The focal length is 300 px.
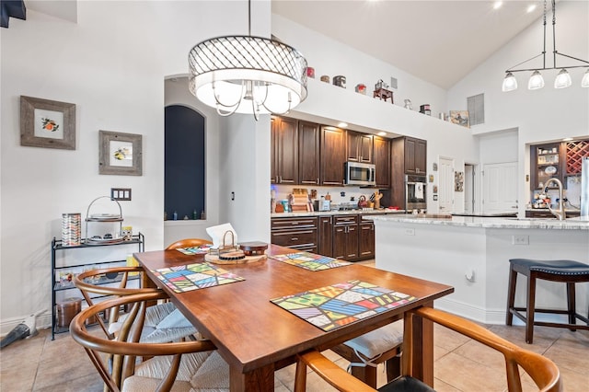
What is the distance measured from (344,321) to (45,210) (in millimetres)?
3048

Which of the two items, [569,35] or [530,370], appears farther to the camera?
[569,35]

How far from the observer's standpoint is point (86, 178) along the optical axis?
2.94 m

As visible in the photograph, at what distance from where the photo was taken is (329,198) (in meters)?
5.74

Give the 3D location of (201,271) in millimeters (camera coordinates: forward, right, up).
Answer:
(1615, -503, -409)

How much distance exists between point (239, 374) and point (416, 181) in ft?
20.8

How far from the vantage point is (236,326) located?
0.96m

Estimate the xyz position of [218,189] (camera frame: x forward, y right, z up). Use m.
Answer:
(5.07, -1.28, 0.12)

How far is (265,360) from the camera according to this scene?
781 mm

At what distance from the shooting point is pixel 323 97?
15.9 feet

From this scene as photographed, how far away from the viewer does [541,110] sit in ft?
21.5

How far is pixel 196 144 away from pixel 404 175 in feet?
13.4

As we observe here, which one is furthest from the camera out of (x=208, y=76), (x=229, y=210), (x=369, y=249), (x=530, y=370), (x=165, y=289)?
(x=369, y=249)

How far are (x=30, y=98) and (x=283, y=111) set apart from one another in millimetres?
2341

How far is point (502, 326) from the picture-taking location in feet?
8.91

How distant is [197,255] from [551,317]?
312 cm

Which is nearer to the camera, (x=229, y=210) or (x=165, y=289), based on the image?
(x=165, y=289)

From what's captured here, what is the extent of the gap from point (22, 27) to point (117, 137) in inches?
46.1

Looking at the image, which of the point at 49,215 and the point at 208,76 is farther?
the point at 49,215

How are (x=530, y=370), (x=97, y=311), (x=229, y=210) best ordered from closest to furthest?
(x=530, y=370)
(x=97, y=311)
(x=229, y=210)

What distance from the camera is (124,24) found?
3133mm

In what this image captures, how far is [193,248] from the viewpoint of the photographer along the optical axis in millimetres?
2270

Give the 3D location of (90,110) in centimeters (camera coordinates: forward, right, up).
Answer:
(295, -201, 84)
